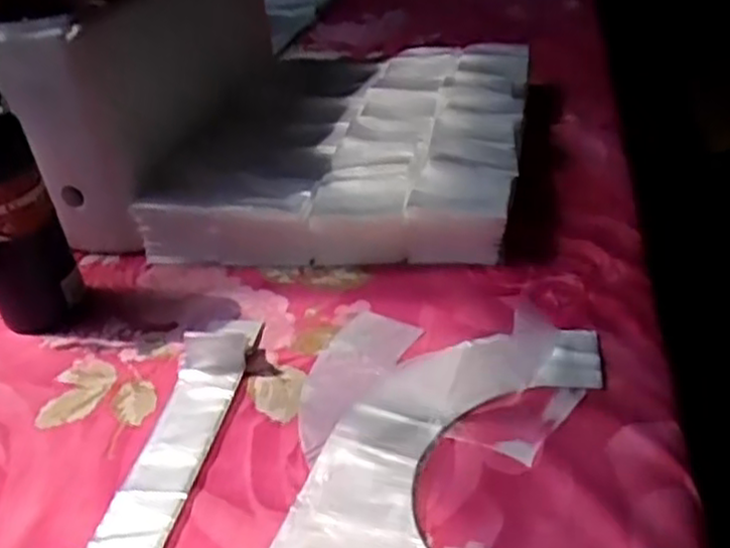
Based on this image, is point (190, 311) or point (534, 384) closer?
point (534, 384)

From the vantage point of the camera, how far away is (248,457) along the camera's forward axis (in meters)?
0.518

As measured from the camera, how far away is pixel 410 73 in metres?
0.877

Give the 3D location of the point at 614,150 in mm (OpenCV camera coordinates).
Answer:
(270, -133, 831)

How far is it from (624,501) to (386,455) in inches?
5.79

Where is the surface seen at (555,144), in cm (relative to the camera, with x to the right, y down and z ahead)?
(20.6, -14.0, 83.2)

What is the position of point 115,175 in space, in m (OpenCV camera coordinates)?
(-0.229, -0.090, 0.706)

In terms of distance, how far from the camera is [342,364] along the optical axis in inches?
22.87

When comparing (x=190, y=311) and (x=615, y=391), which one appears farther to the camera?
(x=190, y=311)

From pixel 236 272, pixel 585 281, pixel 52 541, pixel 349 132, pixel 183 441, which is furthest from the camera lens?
pixel 349 132

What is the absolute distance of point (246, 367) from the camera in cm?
59.3

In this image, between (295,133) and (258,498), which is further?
(295,133)

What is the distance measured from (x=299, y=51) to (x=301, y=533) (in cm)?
89.8

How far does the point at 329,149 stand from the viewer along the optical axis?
0.751 metres

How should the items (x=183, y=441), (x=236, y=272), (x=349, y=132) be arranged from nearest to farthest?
(x=183, y=441) → (x=236, y=272) → (x=349, y=132)

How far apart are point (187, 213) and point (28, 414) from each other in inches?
8.57

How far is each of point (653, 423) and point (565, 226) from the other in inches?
9.51

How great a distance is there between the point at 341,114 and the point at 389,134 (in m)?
0.096

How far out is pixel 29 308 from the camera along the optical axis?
650 millimetres

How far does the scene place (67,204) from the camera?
0.719 metres

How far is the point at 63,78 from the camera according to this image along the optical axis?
0.650 meters

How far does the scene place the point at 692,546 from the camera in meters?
0.425

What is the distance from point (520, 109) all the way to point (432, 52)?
182mm
